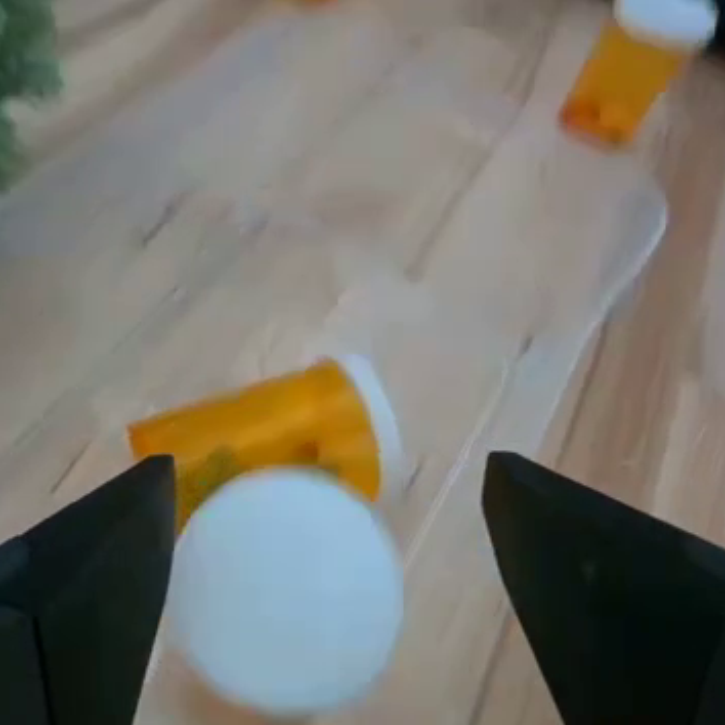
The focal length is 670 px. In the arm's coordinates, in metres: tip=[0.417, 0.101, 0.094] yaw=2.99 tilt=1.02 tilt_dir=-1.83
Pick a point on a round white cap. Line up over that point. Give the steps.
Round white cap: pixel (287, 574)
Spot straight below the gripper: (309, 545)
Gap right in the picture ≈ -0.004 m
Gap up in the picture ≈ -0.006 m
Picture right, in the arm's axes = (cos(yaw), sin(yaw)) = (cos(2.99), sin(2.99)) = (-0.989, 0.151)
Picture up, in the arm's axes = (-sin(yaw), cos(yaw)) = (-0.151, -0.989)
Move = gap right × picture right + gap up × picture up = -0.004 × (-0.989, 0.151) + (-0.006) × (-0.151, -0.989) = (0.005, 0.005) m
Goal = tip + move = (0.417, 0.101) + (0.005, 0.005) = (0.422, 0.106) m
Distance to move = √(0.005² + 0.005²) = 0.007 m
Lined up before the move (within 0.02 m)? 0.007 < 0.02, so yes
